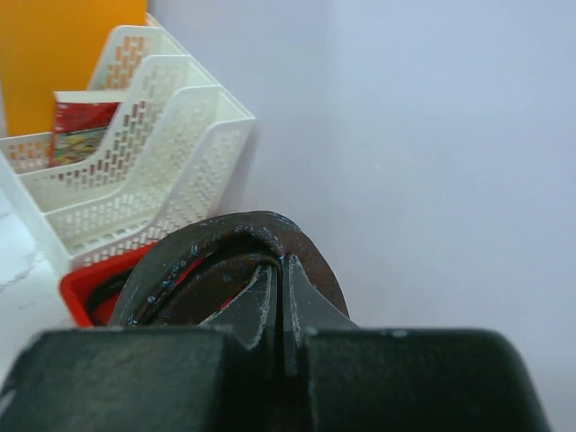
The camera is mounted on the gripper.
Could you estimate how far the surface at column 292, row 93 is from the camera? -> I'd estimate 46.5 centimeters.
Can you tell me which is farther away, the surface at column 273, row 39 or the surface at column 451, row 230? -> The surface at column 273, row 39 is further away.
The surface at column 257, row 94 — depth? -> The camera is 50.6 centimeters from the surface at column 257, row 94.
how far away is the surface at column 532, row 211 from the camera in this shot -> I'd estimate 32.8 centimeters.
So how far is the surface at column 292, row 93 from the surface at column 257, row 94? -> Close to 6.5 centimeters.
How far off is the surface at column 123, row 141 from whoever took this picture? -> The surface at column 123, row 141 sits about 58.5 centimeters away.
How far is the surface at column 550, row 118 from me, looking through this camera? -> Somewhere near 30.3 centimeters.
